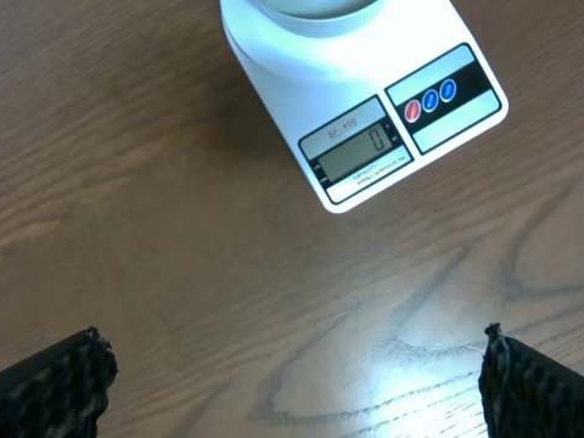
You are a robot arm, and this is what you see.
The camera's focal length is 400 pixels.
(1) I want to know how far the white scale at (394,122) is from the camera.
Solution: 0.282 m or so.
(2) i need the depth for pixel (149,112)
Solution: About 0.324 m.
